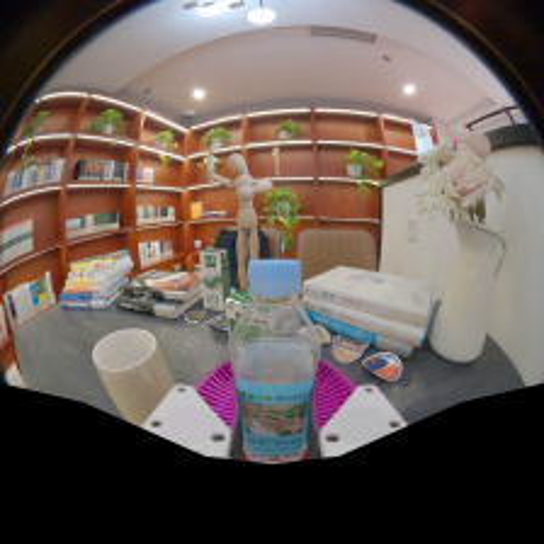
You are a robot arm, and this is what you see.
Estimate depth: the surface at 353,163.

Estimated at 1.87 metres.

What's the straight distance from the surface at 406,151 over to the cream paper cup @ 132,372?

roughly 2.74 metres

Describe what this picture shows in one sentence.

A fisheye view from a gripper shows a bottle held above a table with books, a cup, a vase of flowers and a jointed mannequin, with shelves of books and plants behind.

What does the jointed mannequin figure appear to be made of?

Light-coloured wood

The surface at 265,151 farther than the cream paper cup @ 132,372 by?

The gap is 2.04 metres.

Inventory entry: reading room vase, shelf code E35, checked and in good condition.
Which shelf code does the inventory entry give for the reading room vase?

The shelf code given is E35.

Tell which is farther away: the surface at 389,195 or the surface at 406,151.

It would be the surface at 406,151.

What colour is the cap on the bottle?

The cap is light blue.

